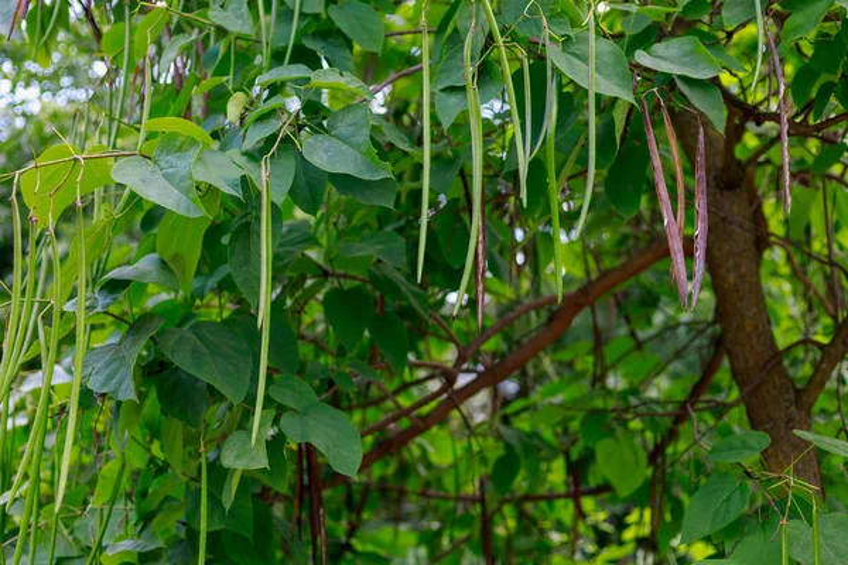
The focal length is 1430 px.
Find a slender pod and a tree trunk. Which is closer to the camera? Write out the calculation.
Slender pod: pixel (77, 352), depth: about 134.3 cm
Tree trunk: pixel (748, 301), depth: about 217.8 cm
Comparison: 134.3 < 217.8
Closer to the camera: slender pod
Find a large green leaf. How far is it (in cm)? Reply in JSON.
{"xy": [211, 356], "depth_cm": 163.0}
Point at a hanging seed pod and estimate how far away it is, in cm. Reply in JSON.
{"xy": [666, 209], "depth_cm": 142.3}
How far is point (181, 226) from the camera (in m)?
1.65
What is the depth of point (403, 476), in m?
2.94
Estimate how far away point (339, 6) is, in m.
1.81
